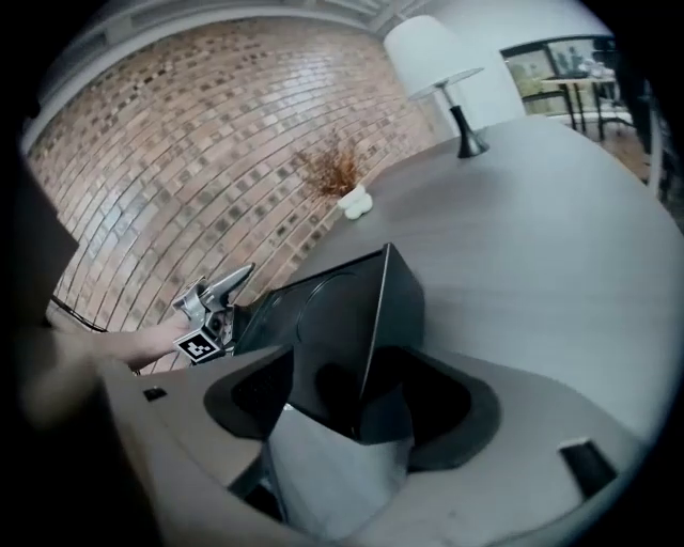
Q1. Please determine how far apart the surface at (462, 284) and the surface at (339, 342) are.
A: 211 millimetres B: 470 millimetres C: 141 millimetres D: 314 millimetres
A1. C

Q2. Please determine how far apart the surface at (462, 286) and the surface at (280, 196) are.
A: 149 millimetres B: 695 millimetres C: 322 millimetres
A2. B

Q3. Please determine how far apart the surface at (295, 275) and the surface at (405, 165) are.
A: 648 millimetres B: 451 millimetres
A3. A

